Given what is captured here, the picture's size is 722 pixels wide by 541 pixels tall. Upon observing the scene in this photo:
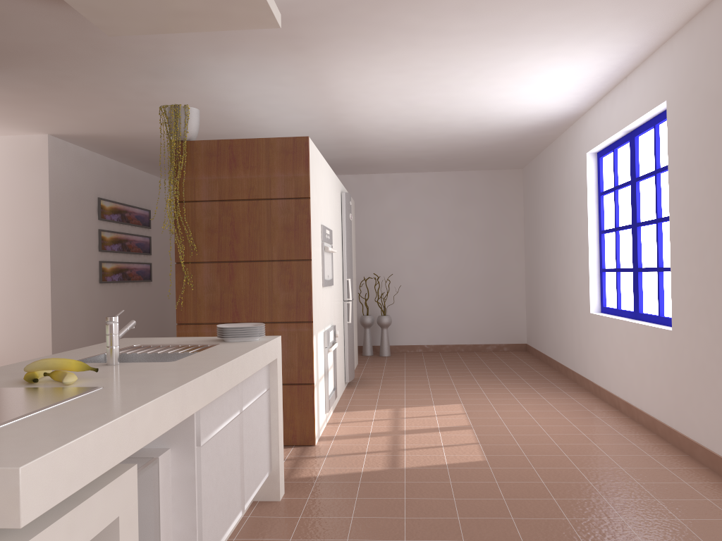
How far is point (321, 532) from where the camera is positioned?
2667 millimetres

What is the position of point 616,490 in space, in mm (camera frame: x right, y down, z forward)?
(1267, 1092, 3099)

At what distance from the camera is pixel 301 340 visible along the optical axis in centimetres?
403

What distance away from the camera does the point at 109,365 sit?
2.19 m

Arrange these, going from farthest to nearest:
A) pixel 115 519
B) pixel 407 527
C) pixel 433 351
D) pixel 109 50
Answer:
pixel 433 351 → pixel 109 50 → pixel 407 527 → pixel 115 519

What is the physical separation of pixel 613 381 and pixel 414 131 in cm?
294

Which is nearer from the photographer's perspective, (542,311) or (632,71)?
(632,71)

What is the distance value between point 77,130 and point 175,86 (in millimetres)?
1806

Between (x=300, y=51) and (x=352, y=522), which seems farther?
(x=300, y=51)

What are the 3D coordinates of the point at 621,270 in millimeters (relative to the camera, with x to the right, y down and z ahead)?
(2099, 3, 5037)

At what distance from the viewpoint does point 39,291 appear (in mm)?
5944

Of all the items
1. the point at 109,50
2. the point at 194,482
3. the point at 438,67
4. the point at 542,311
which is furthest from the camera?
the point at 542,311

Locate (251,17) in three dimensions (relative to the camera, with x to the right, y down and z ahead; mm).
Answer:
(-532, -1227, 3036)

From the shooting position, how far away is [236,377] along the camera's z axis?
2.32 meters

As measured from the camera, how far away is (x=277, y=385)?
306cm

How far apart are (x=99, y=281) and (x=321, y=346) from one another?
361 centimetres

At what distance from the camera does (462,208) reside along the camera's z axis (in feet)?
28.4

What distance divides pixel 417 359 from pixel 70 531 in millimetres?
6853

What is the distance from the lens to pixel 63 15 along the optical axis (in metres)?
3.29

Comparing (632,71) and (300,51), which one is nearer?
(300,51)

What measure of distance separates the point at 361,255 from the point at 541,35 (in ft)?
17.3

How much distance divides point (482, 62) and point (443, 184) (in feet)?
14.8

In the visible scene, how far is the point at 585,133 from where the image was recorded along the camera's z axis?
18.4ft
